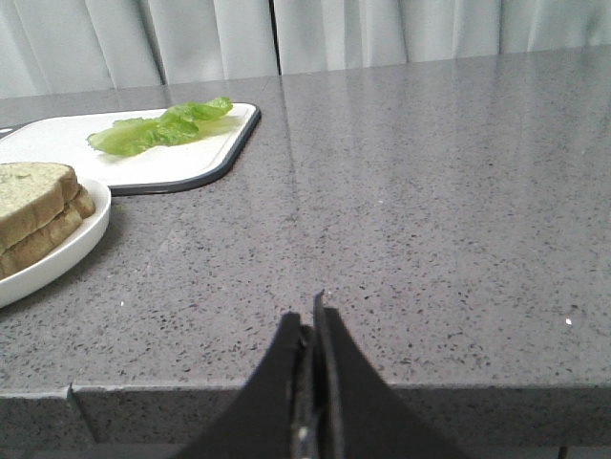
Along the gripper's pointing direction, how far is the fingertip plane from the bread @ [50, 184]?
21.2 centimeters
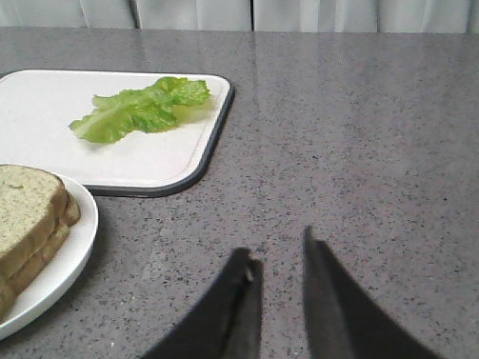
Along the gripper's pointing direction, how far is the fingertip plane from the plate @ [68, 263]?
19.7 centimeters
